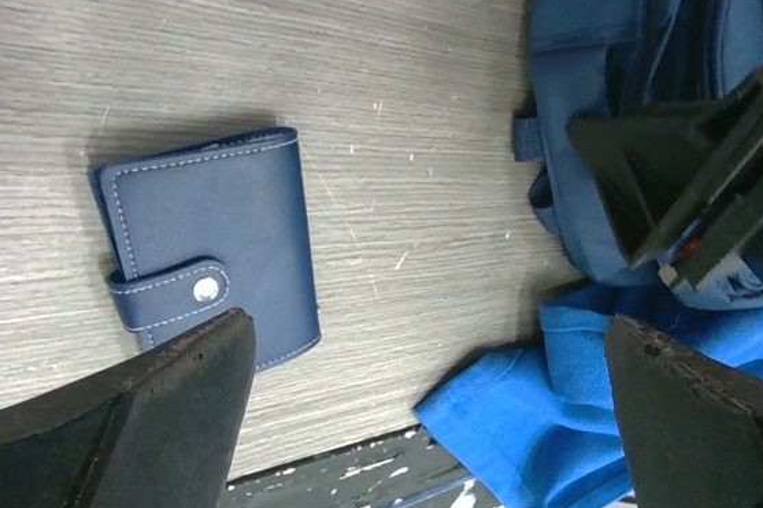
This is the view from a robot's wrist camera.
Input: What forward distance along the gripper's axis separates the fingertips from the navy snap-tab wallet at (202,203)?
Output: 71 millimeters
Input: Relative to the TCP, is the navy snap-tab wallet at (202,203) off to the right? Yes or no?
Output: no
